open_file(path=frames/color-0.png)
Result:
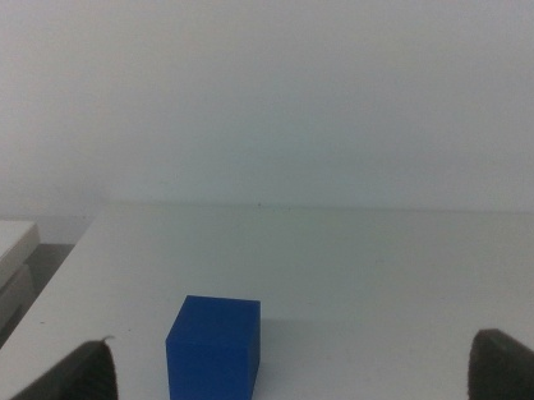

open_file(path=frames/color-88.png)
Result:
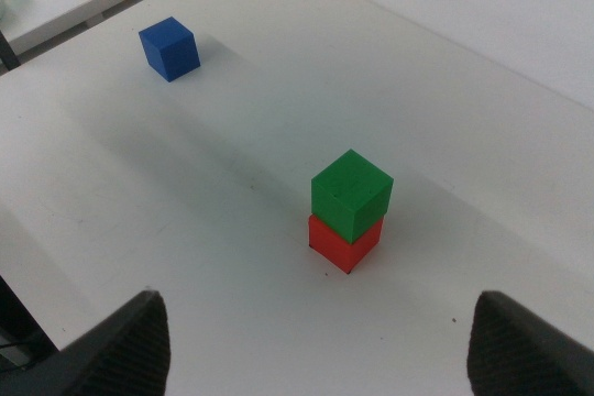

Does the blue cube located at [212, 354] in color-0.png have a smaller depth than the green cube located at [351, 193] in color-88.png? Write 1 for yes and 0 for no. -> 1
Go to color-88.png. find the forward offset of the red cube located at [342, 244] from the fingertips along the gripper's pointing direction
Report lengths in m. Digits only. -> 0.306
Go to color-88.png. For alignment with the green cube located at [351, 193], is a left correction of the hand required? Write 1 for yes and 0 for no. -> 0
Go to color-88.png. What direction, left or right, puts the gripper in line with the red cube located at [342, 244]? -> right
